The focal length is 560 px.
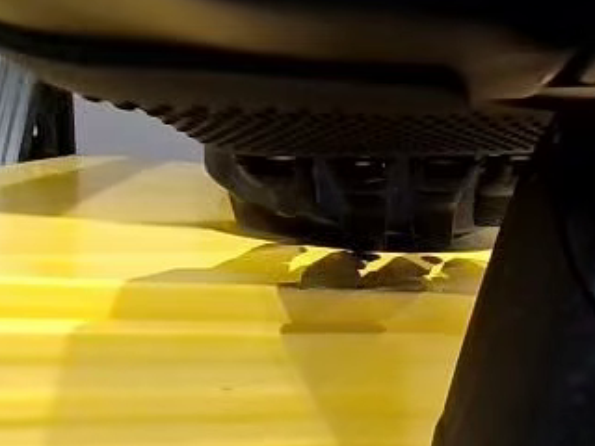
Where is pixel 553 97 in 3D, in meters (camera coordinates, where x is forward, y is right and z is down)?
(0.062, 0.030, -0.015)

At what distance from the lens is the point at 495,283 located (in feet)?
0.23

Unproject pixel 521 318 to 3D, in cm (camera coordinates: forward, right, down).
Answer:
(6.1, 2.6, 1.1)

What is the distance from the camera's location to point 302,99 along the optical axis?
0.224 feet

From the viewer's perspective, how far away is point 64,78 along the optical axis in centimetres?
6.9

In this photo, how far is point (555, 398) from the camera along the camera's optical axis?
5.7 cm

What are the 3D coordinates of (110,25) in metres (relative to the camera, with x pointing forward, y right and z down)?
(0.060, -0.017, -0.019)

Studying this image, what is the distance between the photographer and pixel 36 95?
0.52 metres

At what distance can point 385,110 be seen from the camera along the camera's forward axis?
68 millimetres

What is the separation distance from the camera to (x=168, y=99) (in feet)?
0.23

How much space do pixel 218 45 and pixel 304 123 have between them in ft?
0.07

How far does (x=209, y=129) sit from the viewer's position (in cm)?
8.7

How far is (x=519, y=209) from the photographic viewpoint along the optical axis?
0.215 feet
